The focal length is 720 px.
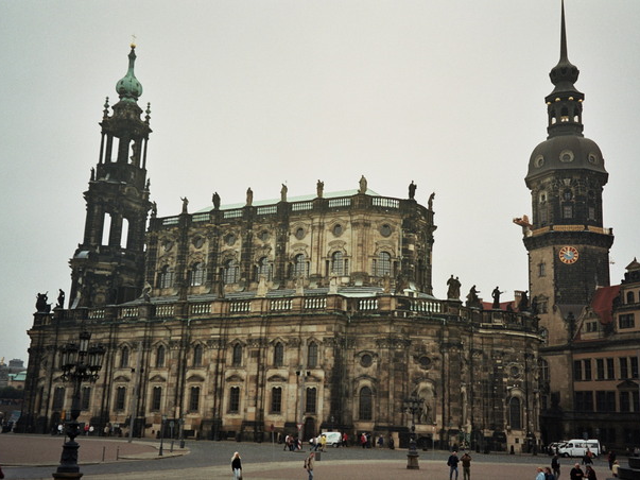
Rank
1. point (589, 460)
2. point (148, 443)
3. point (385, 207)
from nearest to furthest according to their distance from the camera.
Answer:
1. point (589, 460)
2. point (148, 443)
3. point (385, 207)

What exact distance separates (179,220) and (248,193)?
27.2 ft

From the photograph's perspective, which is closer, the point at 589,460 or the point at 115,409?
the point at 589,460

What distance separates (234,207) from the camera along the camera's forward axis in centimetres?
7756

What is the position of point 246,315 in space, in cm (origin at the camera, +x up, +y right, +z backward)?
(-657, -634, -6203)

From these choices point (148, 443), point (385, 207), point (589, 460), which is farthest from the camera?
point (385, 207)

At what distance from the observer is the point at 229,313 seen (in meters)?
63.3

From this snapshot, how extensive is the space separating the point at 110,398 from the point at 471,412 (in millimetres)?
33400

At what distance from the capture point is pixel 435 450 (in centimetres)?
5403

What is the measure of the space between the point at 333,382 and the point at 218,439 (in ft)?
37.7

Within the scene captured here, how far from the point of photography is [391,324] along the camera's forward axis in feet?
188

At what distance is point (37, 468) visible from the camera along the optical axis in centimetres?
3158

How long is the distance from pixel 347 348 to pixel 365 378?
2.89 m

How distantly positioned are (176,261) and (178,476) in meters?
46.5

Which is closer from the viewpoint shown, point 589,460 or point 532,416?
point 589,460

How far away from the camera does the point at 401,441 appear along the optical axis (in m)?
54.7

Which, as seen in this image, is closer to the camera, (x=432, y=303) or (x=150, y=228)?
(x=432, y=303)

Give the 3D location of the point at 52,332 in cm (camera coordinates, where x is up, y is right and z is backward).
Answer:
(-960, -2765, -7446)

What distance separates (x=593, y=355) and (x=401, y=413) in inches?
1151

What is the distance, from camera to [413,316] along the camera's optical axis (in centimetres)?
5768

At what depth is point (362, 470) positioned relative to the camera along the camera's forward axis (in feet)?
111

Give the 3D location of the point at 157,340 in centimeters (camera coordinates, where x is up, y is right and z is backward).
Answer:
(-934, -1511, -6685)

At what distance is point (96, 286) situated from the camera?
79.1 m
